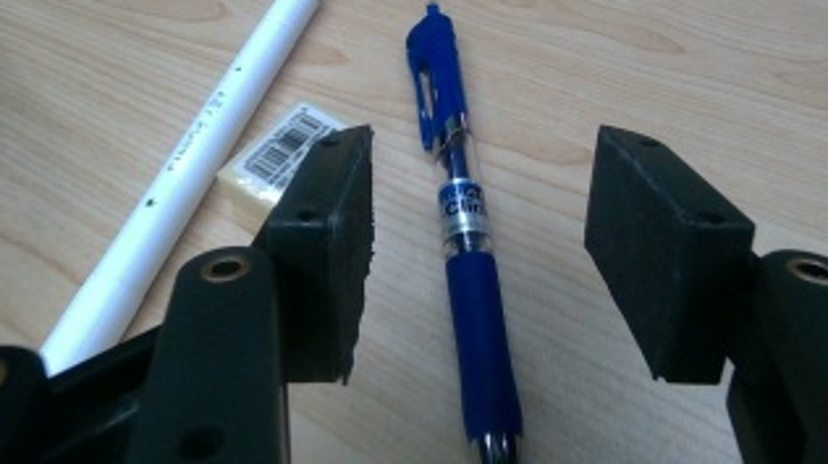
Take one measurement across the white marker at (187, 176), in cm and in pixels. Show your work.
True size ≈ 1.1 cm
Opposite edges: (167, 163), (206, 189)
Size in the image = √((206 - 167)² + (189 - 163)²) = 47 px
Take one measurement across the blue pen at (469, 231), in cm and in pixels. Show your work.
True size ≈ 1.0 cm
Opposite edges: (443, 236), (487, 229)
Size in the image = √((487 - 443)² + (236 - 229)²) = 45 px
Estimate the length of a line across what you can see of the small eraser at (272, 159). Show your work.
True size ≈ 3.3 cm
Opposite edges: (233, 205), (317, 108)
Size in the image = √((317 - 233)² + (205 - 108)²) = 128 px
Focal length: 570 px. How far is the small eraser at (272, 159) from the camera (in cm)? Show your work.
Distance = focal length · true size / size in the image = 570 · 3.3 / 128 = 14.7 cm
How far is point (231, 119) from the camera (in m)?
0.156
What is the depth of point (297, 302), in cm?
7.3
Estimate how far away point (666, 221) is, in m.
0.074
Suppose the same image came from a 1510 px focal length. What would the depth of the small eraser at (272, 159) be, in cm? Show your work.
Distance = focal length · true size / size in the image = 1510 · 3.3 / 128 = 38.9 cm
